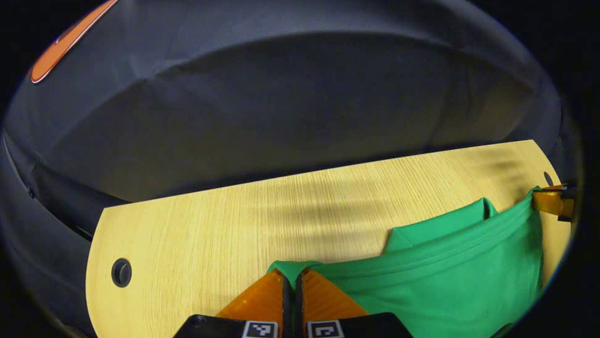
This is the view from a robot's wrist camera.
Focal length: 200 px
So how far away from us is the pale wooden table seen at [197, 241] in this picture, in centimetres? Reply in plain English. It's roughly 20.5 centimeters from the lens.
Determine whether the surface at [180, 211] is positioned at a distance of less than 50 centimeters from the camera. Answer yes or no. yes
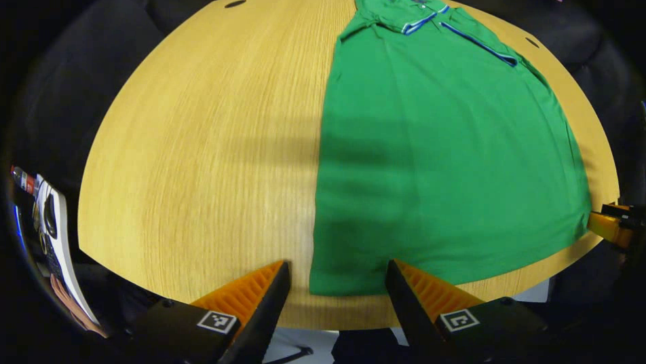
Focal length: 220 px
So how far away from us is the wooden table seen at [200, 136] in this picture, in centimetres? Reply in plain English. It's roughly 18.2 centimeters from the lens.
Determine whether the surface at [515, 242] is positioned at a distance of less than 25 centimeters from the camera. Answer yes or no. yes
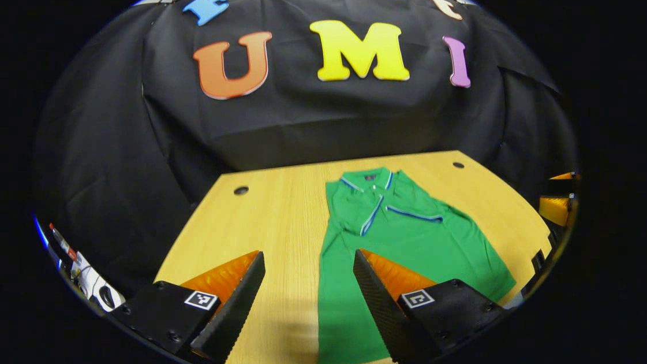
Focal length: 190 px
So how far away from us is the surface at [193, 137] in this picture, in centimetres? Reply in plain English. It's roughly 57.5 centimeters from the lens.
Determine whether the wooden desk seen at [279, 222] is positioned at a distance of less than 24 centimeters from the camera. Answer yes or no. no
